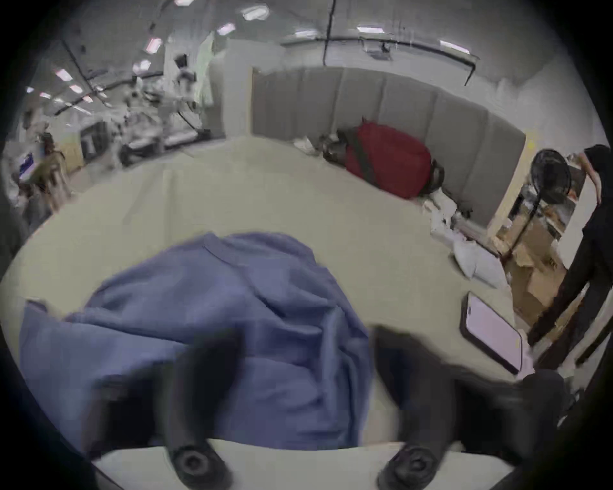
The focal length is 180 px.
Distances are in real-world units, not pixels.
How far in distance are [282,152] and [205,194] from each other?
353 mm

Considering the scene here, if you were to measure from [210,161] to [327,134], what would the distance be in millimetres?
415

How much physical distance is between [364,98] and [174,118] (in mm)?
3359

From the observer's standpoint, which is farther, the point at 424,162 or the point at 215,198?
the point at 424,162

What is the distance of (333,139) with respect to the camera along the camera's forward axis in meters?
0.48

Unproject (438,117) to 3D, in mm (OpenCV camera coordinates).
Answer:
(385, -375, 356)

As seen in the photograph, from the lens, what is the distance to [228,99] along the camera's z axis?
195.0 centimetres

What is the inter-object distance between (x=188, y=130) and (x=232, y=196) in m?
2.69

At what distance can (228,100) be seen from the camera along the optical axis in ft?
6.45

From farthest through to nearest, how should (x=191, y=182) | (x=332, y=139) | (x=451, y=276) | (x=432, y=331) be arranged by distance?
1. (x=332, y=139)
2. (x=191, y=182)
3. (x=451, y=276)
4. (x=432, y=331)

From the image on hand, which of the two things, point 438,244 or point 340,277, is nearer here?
point 340,277

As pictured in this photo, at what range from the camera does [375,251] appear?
0.24 m

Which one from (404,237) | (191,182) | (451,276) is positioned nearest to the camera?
(451,276)

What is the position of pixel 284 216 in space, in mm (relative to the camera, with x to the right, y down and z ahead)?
(-34, -43, 275)

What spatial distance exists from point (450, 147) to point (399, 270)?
470 millimetres

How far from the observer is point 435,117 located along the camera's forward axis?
0.36 metres

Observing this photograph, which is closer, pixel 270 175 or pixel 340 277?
pixel 340 277

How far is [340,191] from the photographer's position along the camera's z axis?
0.38 metres

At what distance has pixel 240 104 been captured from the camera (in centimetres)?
211.9

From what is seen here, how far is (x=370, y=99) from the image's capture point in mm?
440

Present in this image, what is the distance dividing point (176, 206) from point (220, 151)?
1.266ft

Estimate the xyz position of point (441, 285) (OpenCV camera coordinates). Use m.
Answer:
(0.188, 0.057, 0.207)

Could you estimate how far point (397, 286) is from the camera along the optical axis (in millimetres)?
200
